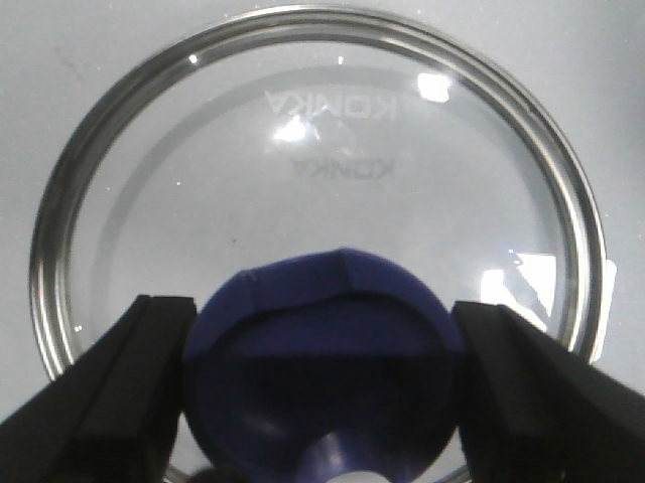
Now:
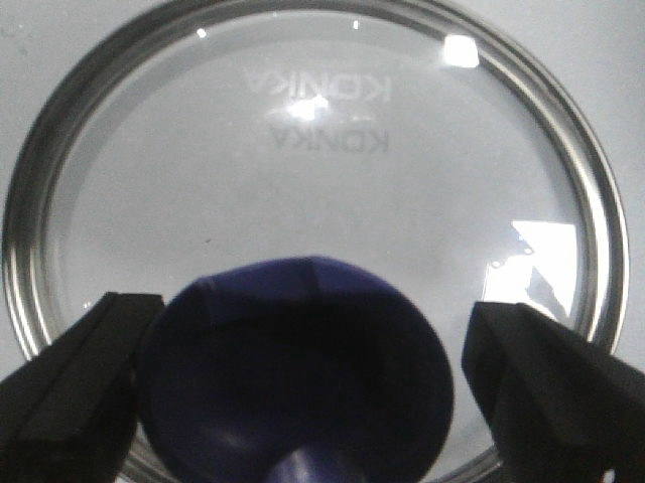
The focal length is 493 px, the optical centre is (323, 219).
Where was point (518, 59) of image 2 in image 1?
[501, 83]
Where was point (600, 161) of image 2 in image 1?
[577, 172]
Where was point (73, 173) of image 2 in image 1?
[102, 189]
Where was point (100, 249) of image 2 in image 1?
[124, 259]
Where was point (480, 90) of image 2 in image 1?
[468, 110]
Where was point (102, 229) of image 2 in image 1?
[126, 241]
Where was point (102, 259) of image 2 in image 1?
[125, 268]
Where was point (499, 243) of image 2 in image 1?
[491, 249]
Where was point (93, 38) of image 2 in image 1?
[124, 69]
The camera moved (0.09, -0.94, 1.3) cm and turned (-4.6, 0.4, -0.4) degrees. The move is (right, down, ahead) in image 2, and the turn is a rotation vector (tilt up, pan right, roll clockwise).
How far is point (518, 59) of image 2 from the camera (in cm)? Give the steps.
In image 1: (501, 83)
Lens distortion: small
Without the rotation = (501, 83) rotated by (4.6, -0.4, 0.4) degrees = (503, 41)
Parallax in y = 41 - 59 = -18 px
Pixels from centre = 41 - 219 = -178 px
Depth = (focal length × move down - pixels from centre × move ahead) / parallax = (493 × (-0.94) - (-178) × 1.3) / (-18) = (-463.42 - (-231.4)) / (-18) = -232.02 / (-18) = 12.9 cm
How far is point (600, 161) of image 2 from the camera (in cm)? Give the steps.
In image 1: (577, 172)
Lens distortion: small
Without the rotation = (577, 172) rotated by (4.6, -0.4, 0.4) degrees = (576, 134)
Parallax in y = 134 - 161 = -27 px
Pixels from centre = 134 - 219 = -85 px
Depth = (focal length × move down - pixels from centre × move ahead) / parallax = (493 × (-0.94) - (-85) × 1.3) / (-27) = (-463.42 - (-110.5)) / (-27) = -352.92 / (-27) = 13.1 cm
